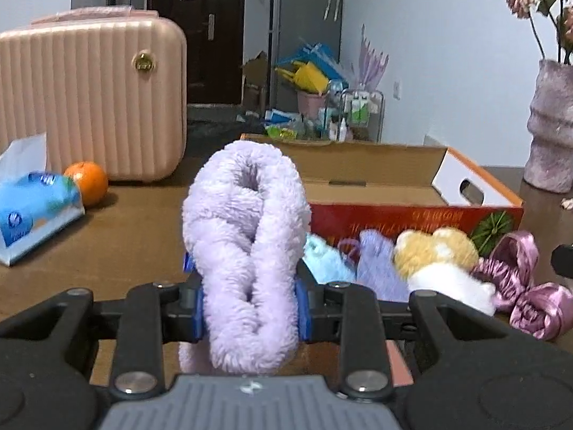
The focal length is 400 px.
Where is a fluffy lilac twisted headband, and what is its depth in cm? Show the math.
Location: (245, 235)
Opposite edges: (189, 255), (299, 259)
Span in the image = √((299 - 189)² + (259 - 255)²) = 110 px
Physical span ≈ 3.6 cm
Depth = focal length × physical span / span in the image = 400 × 3.6 / 110 = 13.1 cm
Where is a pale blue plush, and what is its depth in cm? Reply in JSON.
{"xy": [327, 259], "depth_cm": 33.3}
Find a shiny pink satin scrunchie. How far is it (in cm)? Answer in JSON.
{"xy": [531, 288], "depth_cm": 29.3}
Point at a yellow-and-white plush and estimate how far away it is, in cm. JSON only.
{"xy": [441, 256], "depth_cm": 31.1}
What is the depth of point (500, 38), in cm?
104.2
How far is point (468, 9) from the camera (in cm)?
122.0
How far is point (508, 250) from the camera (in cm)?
31.4
